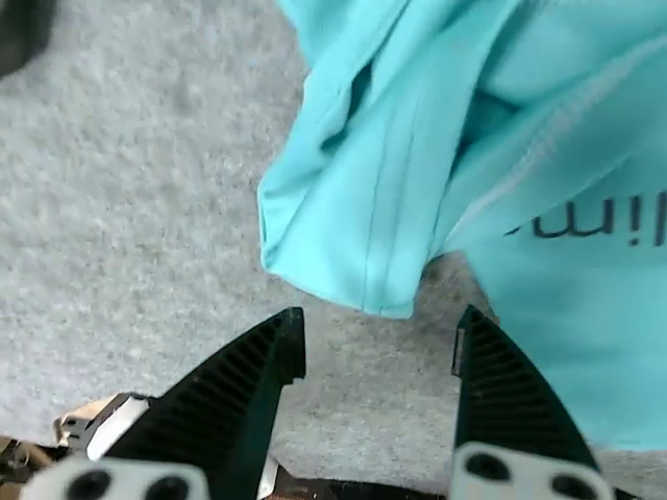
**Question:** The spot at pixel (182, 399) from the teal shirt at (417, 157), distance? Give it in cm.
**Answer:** 7.7 cm

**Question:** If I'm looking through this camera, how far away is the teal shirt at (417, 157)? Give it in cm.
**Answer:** 11.7 cm

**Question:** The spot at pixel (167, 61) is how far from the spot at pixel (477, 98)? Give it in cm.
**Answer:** 9.2 cm

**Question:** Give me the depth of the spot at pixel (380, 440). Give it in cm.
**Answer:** 25.8 cm

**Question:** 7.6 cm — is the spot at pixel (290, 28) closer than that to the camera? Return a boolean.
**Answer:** False

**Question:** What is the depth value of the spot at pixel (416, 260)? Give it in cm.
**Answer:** 13.8 cm

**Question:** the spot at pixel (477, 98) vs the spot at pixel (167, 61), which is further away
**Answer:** The spot at pixel (167, 61)

